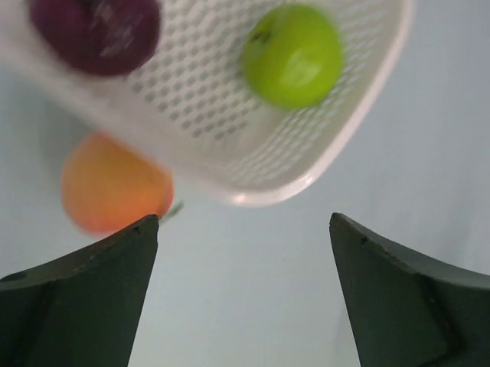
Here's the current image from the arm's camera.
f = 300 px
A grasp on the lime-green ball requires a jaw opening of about 7.3 cm.
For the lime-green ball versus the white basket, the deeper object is the white basket.
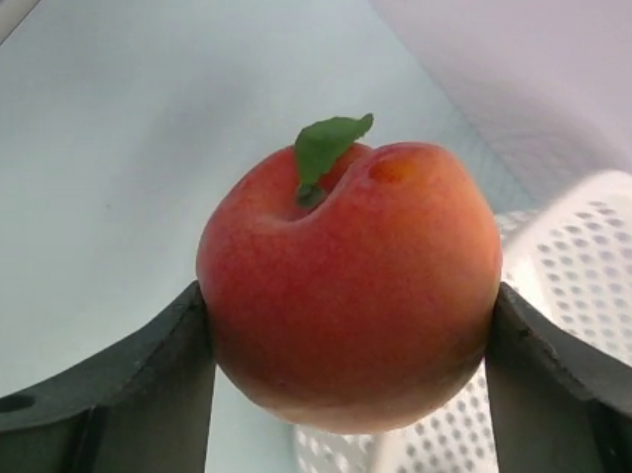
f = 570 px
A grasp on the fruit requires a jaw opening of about 6.2 cm.
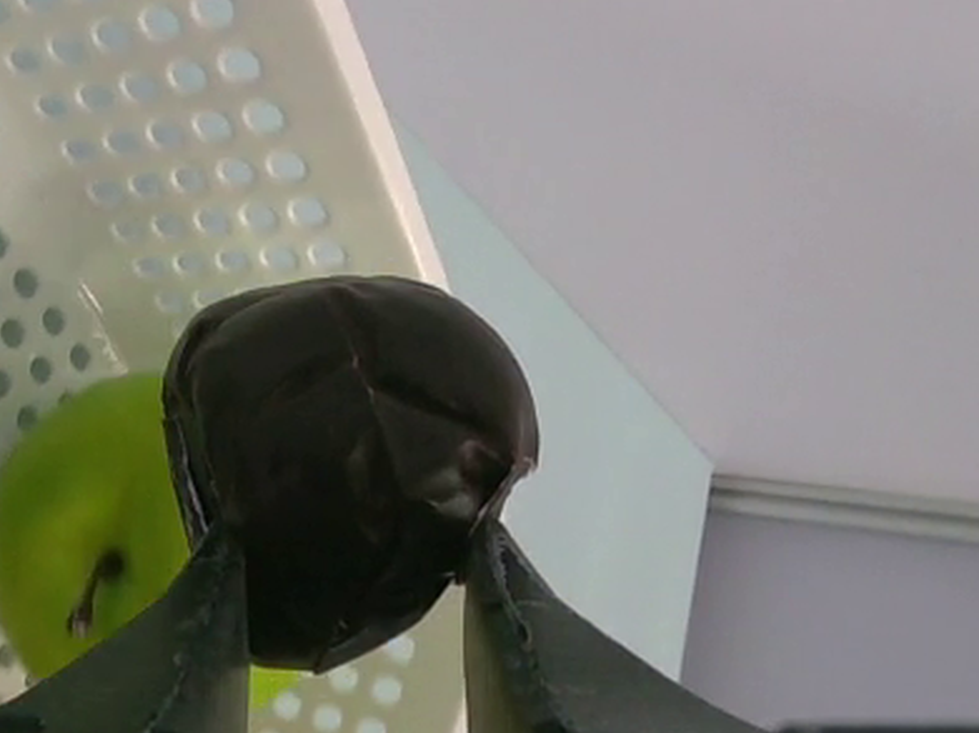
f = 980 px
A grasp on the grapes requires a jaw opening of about 5.3 cm.
